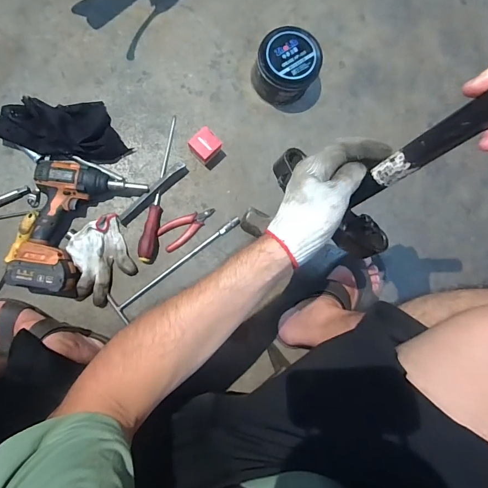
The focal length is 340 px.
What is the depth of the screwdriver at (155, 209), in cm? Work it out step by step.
Edges: (173, 117), (152, 262)
Physical span across the view ≈ 29.4 cm
Apparent span = √((173 - 152)² + (262 - 117)²) = 147 px
Distance from the camera = focal length · physical span / apparent span = 340 · 29.4 / 147 = 68.0 cm
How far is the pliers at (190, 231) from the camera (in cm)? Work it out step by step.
Edges: (165, 251), (214, 209)
Physical span across the view ≈ 13.1 cm
Apparent span = √((214 - 165)² + (251 - 209)²) = 65 px
Distance from the camera = focal length · physical span / apparent span = 340 · 13.1 / 65 = 68.5 cm
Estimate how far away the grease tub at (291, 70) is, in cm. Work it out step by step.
Edges: (286, 25), (286, 105)
Physical span across the view ≈ 16.4 cm
Apparent span = 105 - 25 = 80 px
Distance from the camera = focal length · physical span / apparent span = 340 · 16.4 / 80 = 69.7 cm
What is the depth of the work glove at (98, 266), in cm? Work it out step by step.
Edges: (76, 232), (105, 306)
Physical span across the view ≈ 15.2 cm
Apparent span = √((105 - 76)² + (306 - 232)²) = 79 px
Distance from the camera = focal length · physical span / apparent span = 340 · 15.2 / 79 = 65.4 cm
